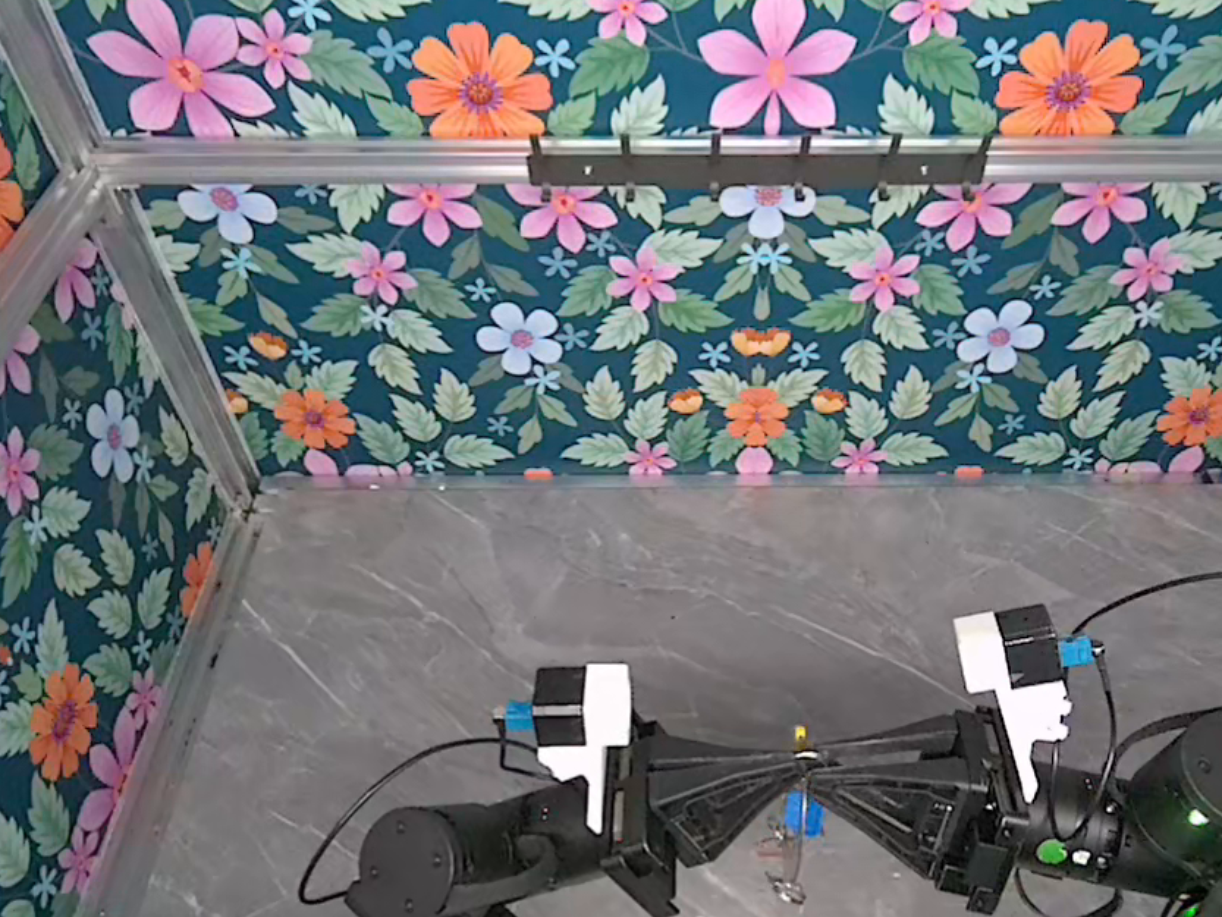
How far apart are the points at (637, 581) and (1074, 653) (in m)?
0.670
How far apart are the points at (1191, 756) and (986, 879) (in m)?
0.113
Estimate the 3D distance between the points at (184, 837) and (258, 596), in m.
0.274
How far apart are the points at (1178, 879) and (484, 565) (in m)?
0.810
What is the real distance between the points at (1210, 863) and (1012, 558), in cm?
68.1
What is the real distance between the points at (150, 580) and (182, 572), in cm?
5.9
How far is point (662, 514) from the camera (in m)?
1.202
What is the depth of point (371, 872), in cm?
54.0
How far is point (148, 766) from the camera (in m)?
1.059
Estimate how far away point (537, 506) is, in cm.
121.5
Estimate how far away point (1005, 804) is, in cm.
52.8
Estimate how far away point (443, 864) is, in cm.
52.2
